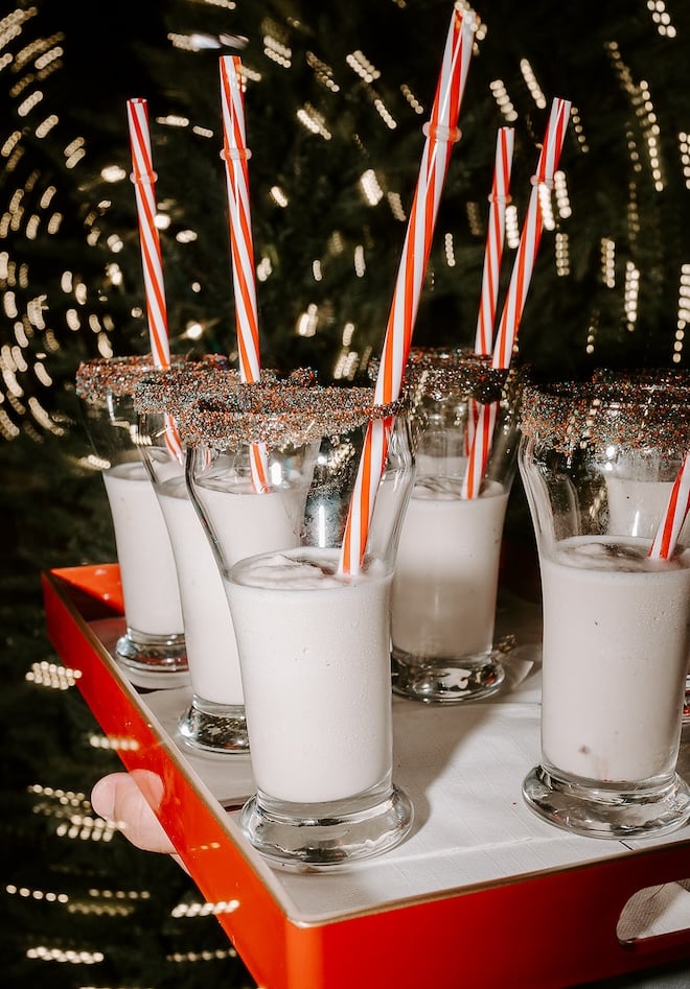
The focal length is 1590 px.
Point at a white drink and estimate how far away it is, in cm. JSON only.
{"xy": [315, 675], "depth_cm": 49.2}
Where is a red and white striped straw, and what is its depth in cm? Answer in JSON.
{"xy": [411, 280], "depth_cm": 48.1}
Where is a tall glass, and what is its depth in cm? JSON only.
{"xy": [308, 616], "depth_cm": 48.5}
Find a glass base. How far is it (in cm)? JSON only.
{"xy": [325, 830], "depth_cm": 49.7}
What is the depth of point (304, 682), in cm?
49.2
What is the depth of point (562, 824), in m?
0.50
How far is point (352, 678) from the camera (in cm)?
49.6
